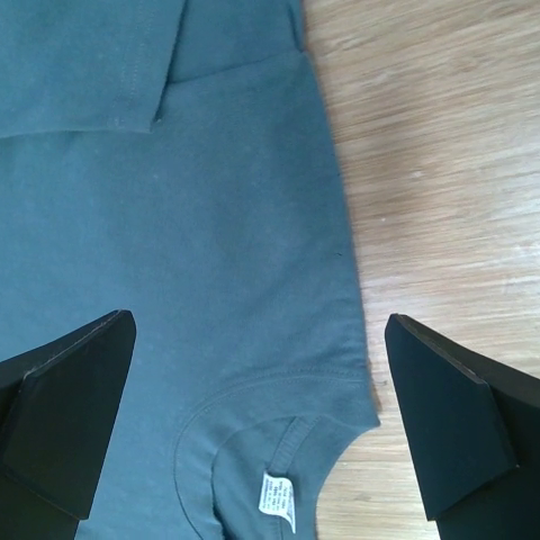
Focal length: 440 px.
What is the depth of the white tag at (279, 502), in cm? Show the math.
Real size ≈ 2.1 cm
Endpoints: (260, 502), (294, 502)
Size in the image = 294 - 260 = 34 px
Distance from the camera = focal length × real size / size in the image = 440 × 2.1 / 34 = 27.2 cm
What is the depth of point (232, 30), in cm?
18.5
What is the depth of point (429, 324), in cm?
20.4
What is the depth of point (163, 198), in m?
0.22
